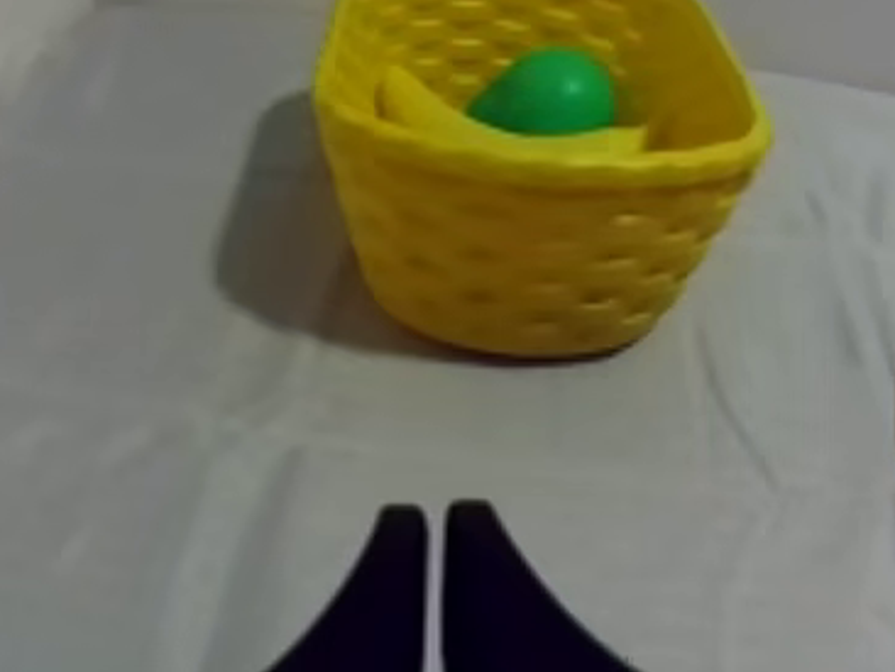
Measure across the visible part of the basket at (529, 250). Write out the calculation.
Real size ~ 17.5 cm
Opposite edges: (316, 99), (733, 204)
Size in the image = sqrt((733 - 316)**2 + (204 - 99)**2) = 430 px
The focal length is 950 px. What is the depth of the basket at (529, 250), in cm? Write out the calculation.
Distance = focal length * real size / size in the image = 950 * 17.5 / 430 = 38.7 cm
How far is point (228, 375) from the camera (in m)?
0.409
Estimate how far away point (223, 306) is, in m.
0.445
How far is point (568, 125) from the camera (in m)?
0.493
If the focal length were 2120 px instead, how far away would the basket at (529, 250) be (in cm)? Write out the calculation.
Distance = focal length * real size / size in the image = 2120 * 17.5 / 430 = 86.3 cm
